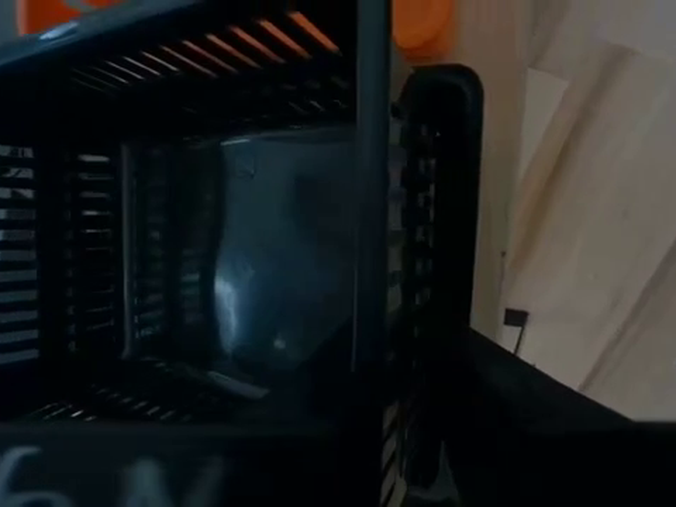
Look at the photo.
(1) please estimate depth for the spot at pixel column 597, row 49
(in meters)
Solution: 0.262 meters or so.
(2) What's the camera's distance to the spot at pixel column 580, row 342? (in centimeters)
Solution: It's roughly 29.2 centimeters from the lens.
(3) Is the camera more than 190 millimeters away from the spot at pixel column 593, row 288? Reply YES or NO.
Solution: YES.
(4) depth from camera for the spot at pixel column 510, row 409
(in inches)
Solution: 2.5 inches or so.
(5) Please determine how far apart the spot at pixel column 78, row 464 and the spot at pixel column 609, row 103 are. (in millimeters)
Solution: My estimate is 312 millimeters.
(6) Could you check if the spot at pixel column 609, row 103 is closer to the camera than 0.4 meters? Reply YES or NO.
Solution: YES.
